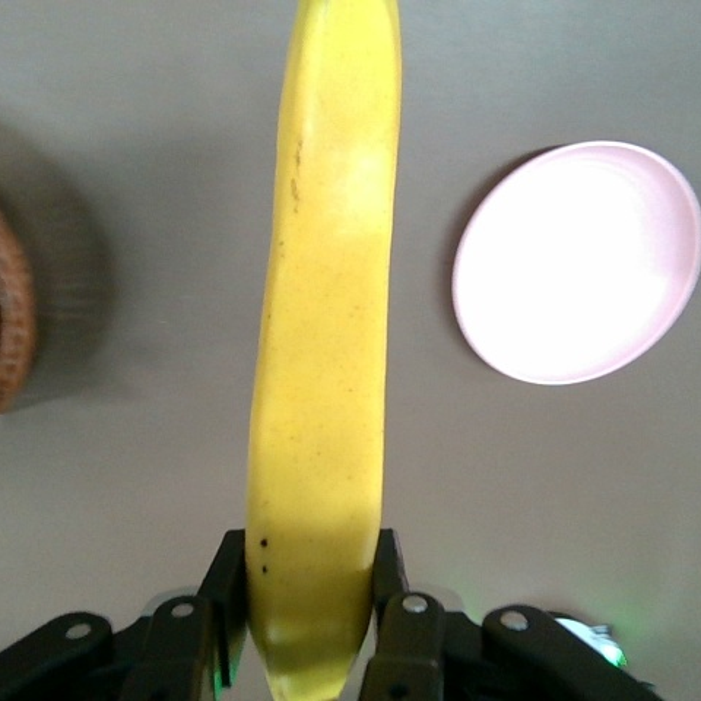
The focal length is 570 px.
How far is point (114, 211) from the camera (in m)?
0.411
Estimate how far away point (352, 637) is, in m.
0.129
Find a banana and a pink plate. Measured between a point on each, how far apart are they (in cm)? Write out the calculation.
Banana: at (324, 336), depth ≈ 13.5 cm
Pink plate: at (580, 263), depth ≈ 45.0 cm
Offset in the image plane ≈ 20.3 cm
Depth offset = 45.0 - 13.5 = 31.5 cm
Straight-line distance = √(offset in the image plane² + depth offset²) = √(20.3² + 31.5²) = 37.5 cm
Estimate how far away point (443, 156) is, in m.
0.412
